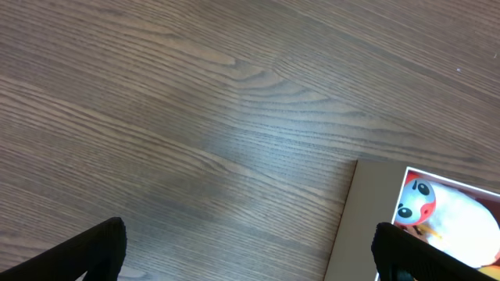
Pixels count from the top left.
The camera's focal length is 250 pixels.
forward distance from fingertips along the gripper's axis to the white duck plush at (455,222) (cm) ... 15.1
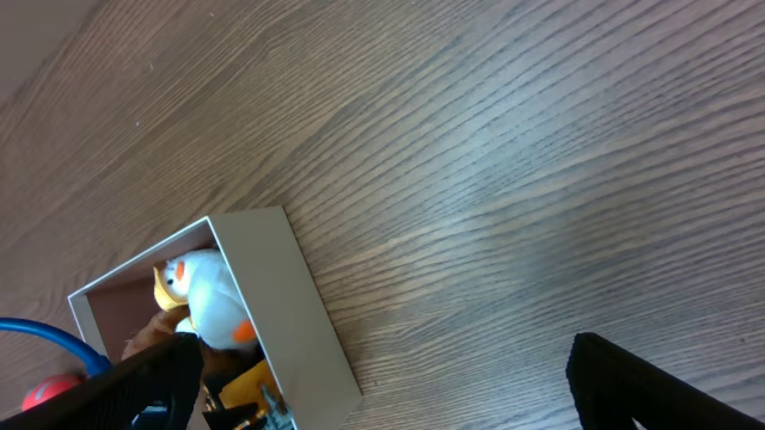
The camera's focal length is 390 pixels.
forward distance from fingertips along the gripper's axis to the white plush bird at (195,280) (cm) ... 20.6
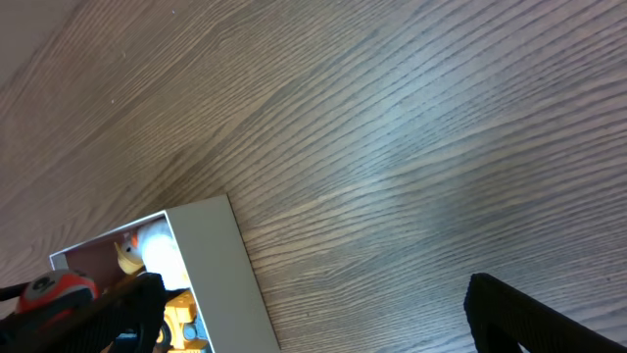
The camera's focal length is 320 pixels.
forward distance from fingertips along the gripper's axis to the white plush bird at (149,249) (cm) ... 19.7
